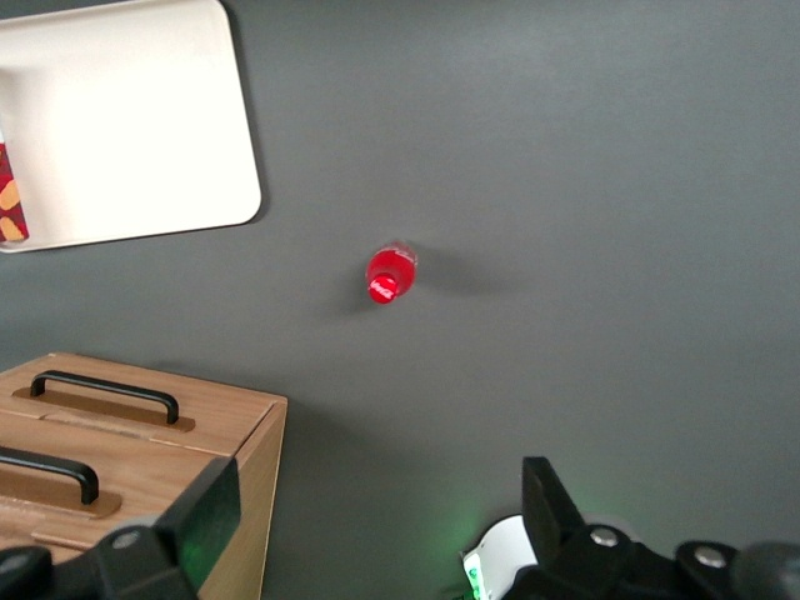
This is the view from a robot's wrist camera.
the bottle at (393,265) separation from fingertips: 34.4 centimeters
